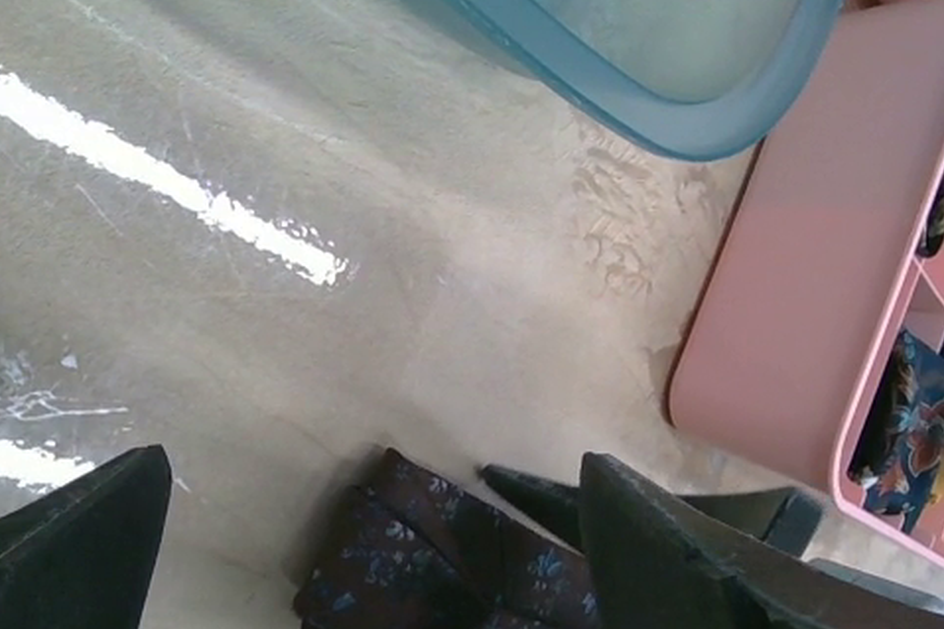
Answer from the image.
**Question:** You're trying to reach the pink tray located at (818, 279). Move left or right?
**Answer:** Right.

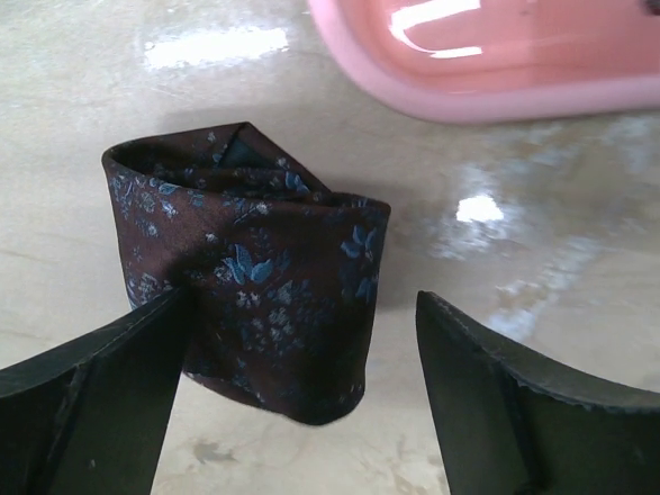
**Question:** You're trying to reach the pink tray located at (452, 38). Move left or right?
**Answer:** Right.

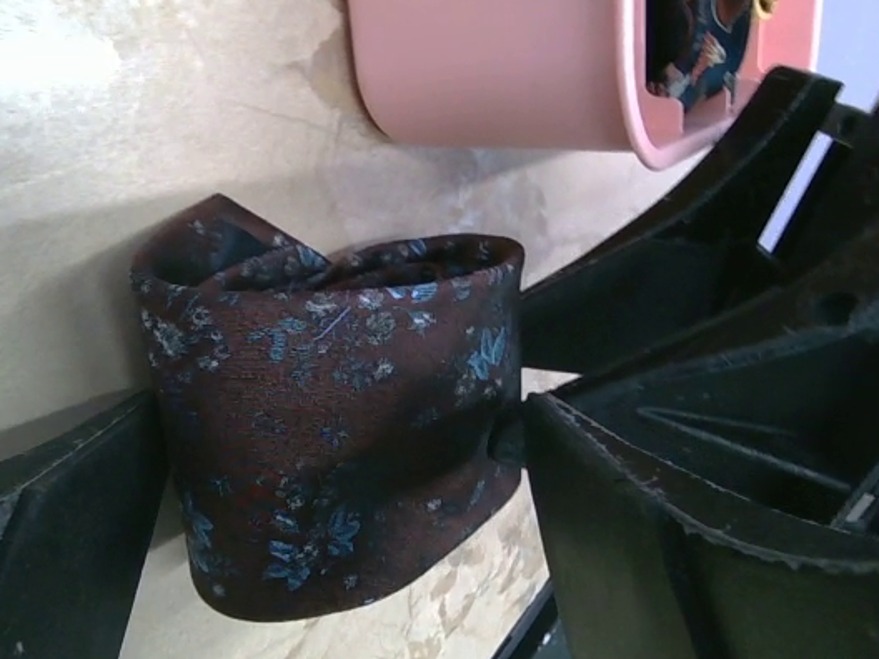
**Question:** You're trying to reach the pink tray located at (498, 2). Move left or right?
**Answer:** Right.

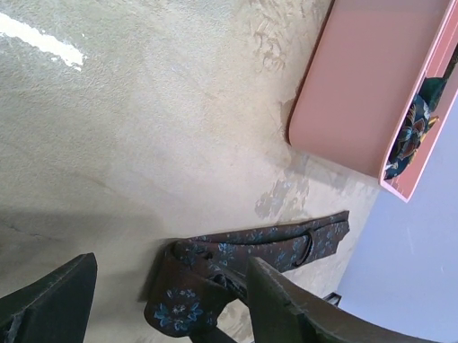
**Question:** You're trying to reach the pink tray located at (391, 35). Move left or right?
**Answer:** Right.

